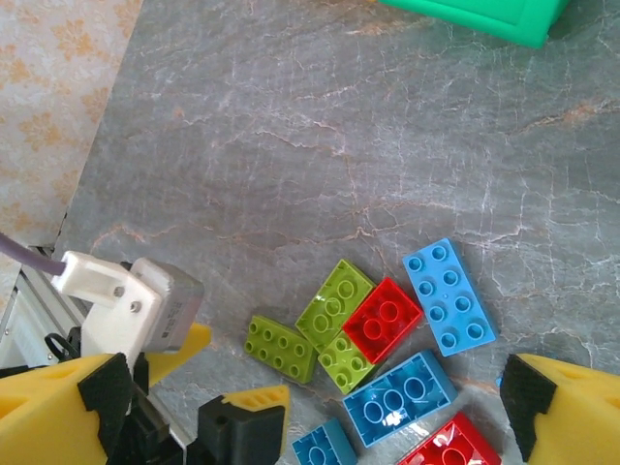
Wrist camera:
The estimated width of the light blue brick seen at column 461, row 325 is 31 mm.
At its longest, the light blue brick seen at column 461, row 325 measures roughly 62 mm.
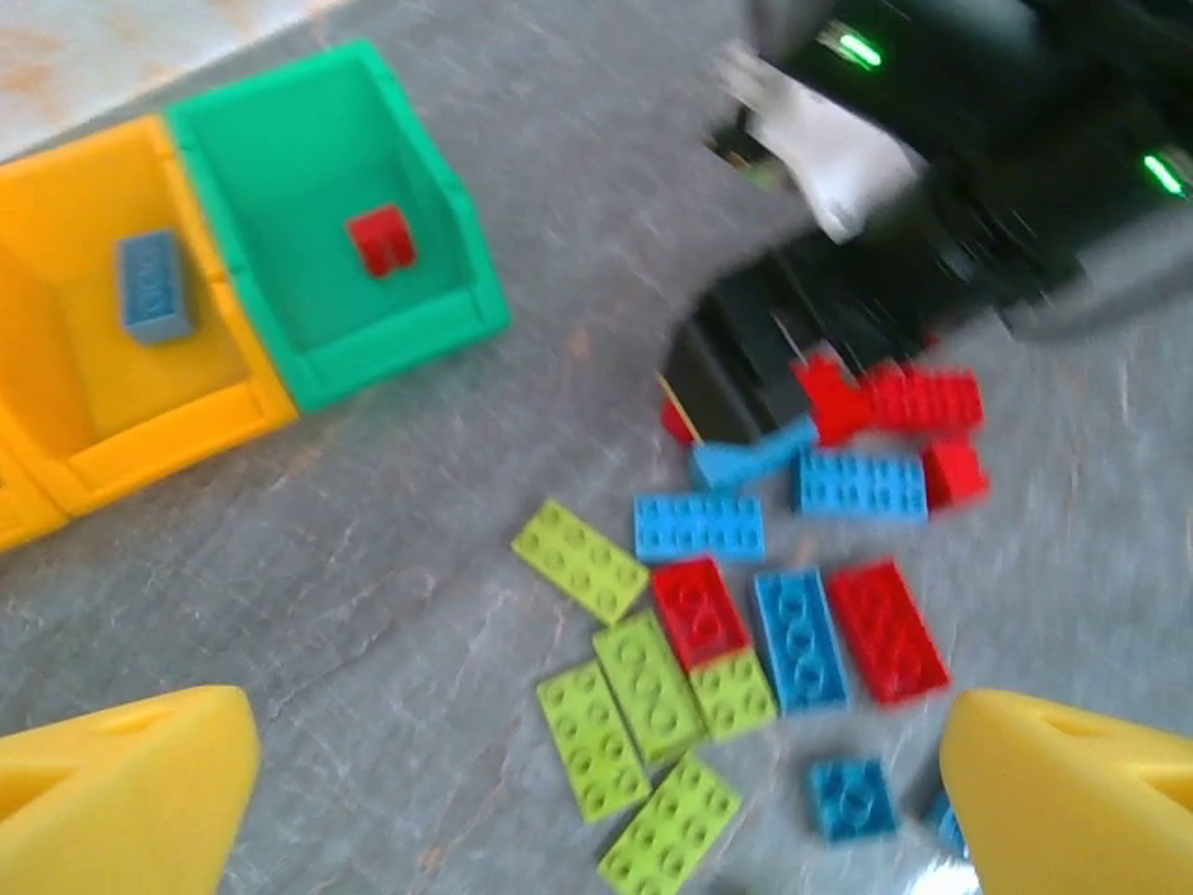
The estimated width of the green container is 120 mm.
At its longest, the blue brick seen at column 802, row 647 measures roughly 62 mm.
